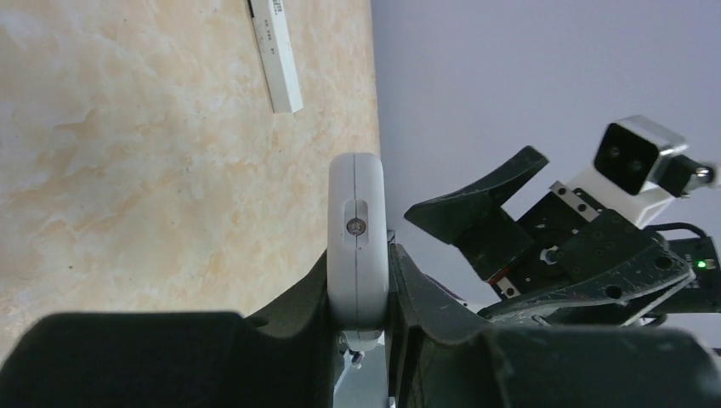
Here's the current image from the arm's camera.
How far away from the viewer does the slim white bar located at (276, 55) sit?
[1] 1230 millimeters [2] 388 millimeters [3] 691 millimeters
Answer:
[2]
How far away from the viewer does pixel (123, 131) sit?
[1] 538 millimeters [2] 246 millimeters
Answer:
[2]
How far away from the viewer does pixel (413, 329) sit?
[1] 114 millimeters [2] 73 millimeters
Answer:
[2]
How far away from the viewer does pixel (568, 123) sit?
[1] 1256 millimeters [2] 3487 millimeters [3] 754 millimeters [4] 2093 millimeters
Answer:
[3]
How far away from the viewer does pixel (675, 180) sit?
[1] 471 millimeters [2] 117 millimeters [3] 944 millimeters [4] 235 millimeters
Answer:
[4]
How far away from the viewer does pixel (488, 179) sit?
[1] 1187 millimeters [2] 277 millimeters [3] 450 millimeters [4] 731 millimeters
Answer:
[2]
